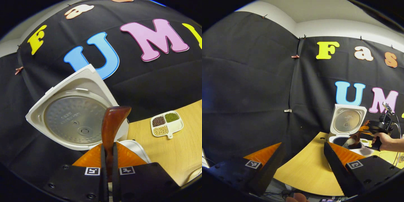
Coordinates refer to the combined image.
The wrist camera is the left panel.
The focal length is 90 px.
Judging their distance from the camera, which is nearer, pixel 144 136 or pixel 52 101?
pixel 52 101

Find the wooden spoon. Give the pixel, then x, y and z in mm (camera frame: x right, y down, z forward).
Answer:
(113, 120), at (14, 25, 98)

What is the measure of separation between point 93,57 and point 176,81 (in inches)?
21.16

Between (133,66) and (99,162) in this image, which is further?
(133,66)

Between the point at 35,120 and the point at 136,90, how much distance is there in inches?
20.85

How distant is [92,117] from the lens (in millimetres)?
209

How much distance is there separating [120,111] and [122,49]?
0.475 metres

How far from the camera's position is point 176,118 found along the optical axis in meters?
0.319

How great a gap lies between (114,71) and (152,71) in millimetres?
219

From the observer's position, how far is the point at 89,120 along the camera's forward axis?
215 millimetres

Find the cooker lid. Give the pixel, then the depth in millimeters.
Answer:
(74, 117), 205 millimeters

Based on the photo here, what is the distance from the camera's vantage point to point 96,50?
0.465m

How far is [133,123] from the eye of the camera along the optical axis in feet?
1.691

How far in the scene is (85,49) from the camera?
477 millimetres

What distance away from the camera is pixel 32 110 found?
168mm

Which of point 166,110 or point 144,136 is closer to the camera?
point 144,136

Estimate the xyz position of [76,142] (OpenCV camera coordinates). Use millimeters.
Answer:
(-81, 149, 250)

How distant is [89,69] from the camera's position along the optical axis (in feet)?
0.477

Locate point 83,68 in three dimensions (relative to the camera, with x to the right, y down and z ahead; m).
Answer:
(-0.031, -0.064, 0.147)
